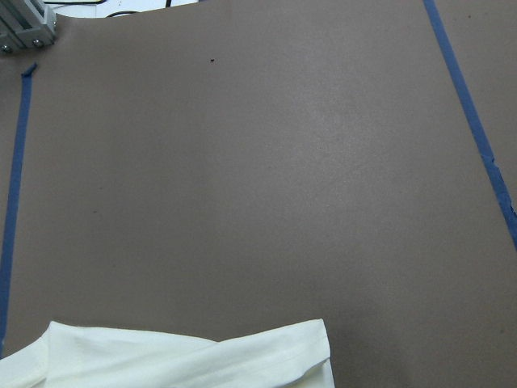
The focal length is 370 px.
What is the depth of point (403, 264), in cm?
27.7
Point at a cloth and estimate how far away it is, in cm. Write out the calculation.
Location: (77, 357)
Endpoints: (13, 354), (329, 354)
Apparent size = 329 - 13 = 316 px
True size: about 23.1 cm
Depth = focal length * true size / apparent size = 370 * 23.1 / 316 = 27.0 cm
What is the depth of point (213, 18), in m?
0.38
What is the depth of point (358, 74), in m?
0.34
